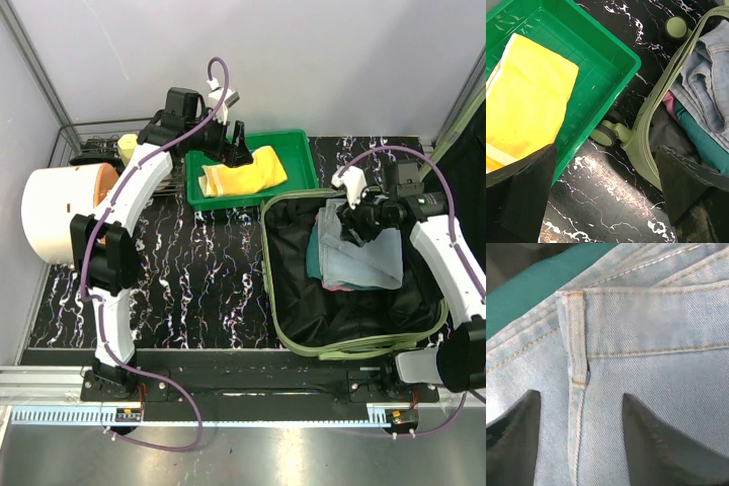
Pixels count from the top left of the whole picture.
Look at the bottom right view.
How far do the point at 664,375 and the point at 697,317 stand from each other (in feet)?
0.13

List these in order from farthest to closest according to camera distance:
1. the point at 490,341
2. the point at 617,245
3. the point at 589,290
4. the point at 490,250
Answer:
the point at 490,250 > the point at 617,245 > the point at 490,341 > the point at 589,290

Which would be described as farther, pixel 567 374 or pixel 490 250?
pixel 490 250

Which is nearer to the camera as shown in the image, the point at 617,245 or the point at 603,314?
the point at 603,314

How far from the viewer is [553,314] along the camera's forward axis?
21.9cm

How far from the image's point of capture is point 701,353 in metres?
0.20

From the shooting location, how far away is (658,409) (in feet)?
0.66

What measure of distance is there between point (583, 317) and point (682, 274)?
2.75 inches

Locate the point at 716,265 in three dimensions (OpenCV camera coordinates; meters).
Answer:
(0.067, -0.061, 0.207)

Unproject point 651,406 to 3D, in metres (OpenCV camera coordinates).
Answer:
(0.026, 0.025, 0.201)

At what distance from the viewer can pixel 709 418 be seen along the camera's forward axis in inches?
7.99

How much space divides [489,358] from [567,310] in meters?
0.06

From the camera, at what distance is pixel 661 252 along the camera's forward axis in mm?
222

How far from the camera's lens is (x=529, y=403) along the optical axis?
0.13m

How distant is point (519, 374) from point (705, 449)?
153 millimetres

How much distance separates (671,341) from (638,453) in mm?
111

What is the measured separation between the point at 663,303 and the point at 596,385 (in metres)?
0.06

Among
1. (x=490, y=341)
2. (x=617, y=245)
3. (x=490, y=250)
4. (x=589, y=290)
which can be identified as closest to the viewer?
(x=589, y=290)

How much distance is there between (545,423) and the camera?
22.0 cm

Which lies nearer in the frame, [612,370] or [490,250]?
[612,370]

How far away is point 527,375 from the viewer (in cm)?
21.6

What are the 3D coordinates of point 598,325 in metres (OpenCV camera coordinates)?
(-0.005, -0.023, 0.195)

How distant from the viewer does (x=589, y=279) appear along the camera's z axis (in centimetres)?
22.9
